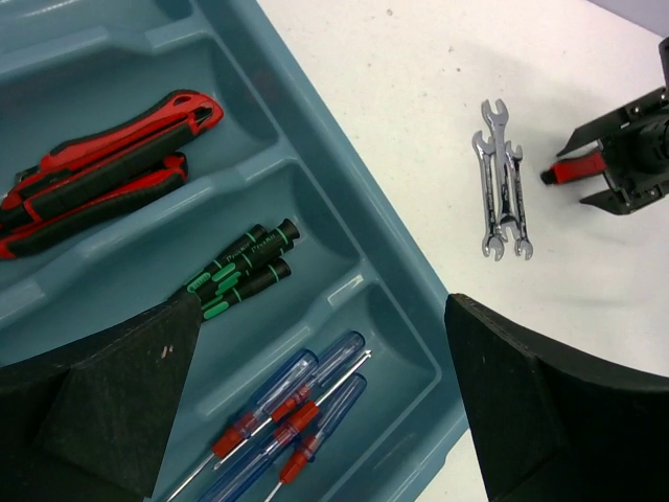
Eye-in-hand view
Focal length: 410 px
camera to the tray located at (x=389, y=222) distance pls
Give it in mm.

312 mm.

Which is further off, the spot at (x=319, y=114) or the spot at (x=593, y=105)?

The spot at (x=593, y=105).

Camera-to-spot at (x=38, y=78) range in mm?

252 mm.

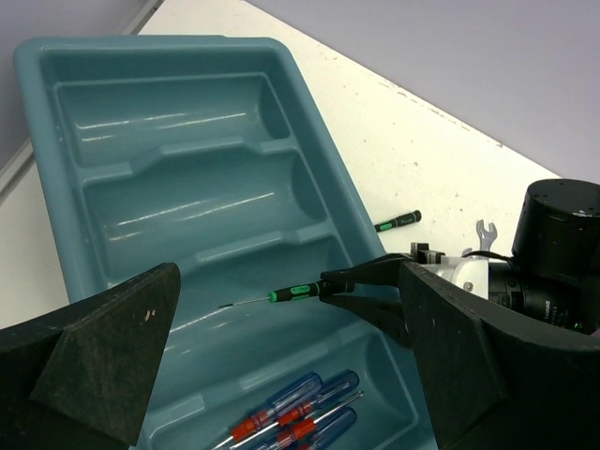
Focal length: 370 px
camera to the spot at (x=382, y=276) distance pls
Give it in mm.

289 mm.

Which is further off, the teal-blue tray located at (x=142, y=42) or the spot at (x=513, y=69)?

The spot at (x=513, y=69).

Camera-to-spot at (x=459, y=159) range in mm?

658 mm.

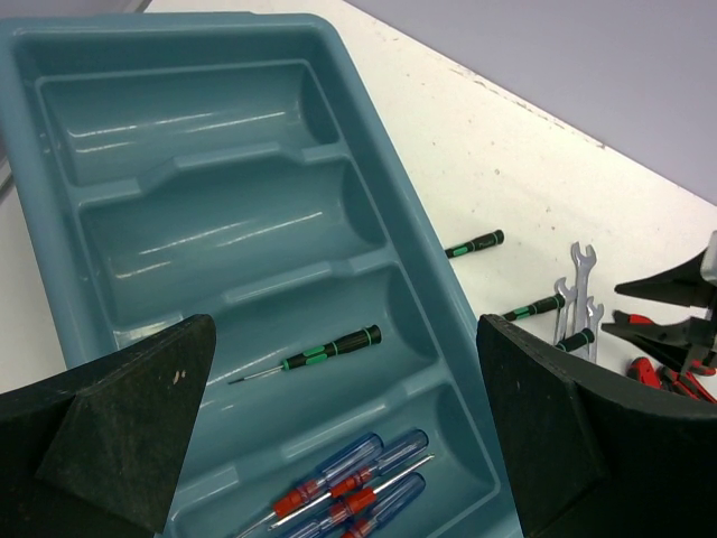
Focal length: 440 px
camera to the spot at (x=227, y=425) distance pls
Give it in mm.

360 mm.

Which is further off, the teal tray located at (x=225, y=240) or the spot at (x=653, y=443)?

The teal tray located at (x=225, y=240).

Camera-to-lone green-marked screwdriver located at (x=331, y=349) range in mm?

410 mm.

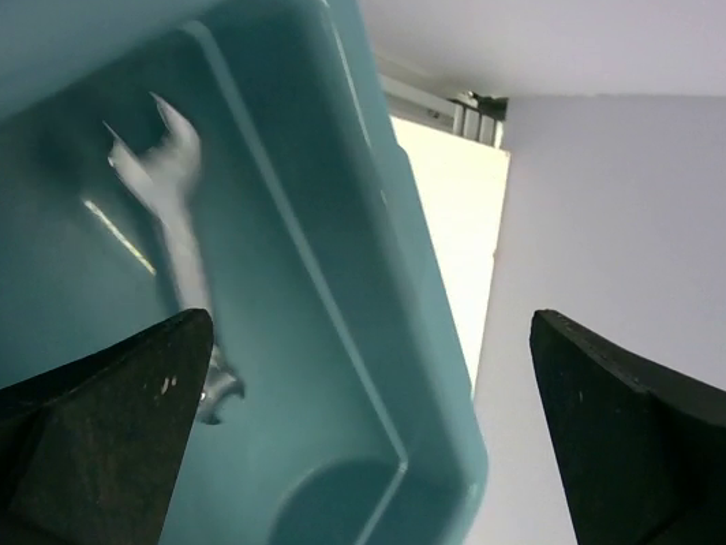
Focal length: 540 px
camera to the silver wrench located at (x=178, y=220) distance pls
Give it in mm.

201 mm.

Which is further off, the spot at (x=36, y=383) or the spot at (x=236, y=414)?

The spot at (x=236, y=414).

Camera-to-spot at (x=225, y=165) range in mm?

188 mm.

